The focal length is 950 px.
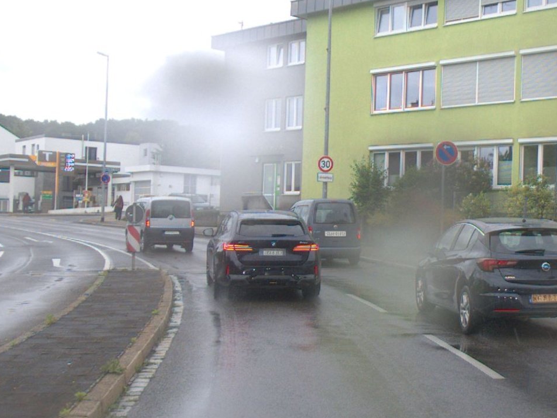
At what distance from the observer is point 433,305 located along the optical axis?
47.1ft

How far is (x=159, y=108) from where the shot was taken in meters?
22.5

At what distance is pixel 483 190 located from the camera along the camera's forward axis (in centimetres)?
2965

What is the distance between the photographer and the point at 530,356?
11.1 metres

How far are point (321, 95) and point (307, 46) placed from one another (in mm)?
2457

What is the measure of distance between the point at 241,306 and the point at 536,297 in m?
5.91

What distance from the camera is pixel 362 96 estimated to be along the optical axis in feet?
138

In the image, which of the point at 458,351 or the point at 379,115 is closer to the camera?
the point at 458,351

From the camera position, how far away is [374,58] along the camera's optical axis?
1634 inches

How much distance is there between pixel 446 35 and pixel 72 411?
33.8 m

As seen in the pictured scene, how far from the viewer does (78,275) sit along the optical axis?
22.9 meters

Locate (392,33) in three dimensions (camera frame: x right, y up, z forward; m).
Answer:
(4.94, 7.24, 40.70)

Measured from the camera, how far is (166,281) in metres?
18.2

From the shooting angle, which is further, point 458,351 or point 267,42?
point 267,42

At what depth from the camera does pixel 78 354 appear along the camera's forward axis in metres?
9.35

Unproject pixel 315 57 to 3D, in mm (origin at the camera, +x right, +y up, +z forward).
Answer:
(1764, 6762, 44456)

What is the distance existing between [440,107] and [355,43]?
19.8ft

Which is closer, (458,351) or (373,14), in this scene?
(458,351)

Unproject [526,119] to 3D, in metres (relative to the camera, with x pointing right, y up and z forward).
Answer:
(9.38, 3.25, 35.15)

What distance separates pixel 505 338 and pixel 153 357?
4229mm

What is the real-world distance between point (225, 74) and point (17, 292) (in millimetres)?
37004

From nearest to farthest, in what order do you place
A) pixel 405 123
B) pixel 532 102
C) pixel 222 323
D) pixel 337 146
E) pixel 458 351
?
pixel 458 351 → pixel 222 323 → pixel 532 102 → pixel 405 123 → pixel 337 146

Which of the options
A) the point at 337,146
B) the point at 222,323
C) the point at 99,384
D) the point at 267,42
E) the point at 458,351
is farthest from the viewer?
the point at 267,42
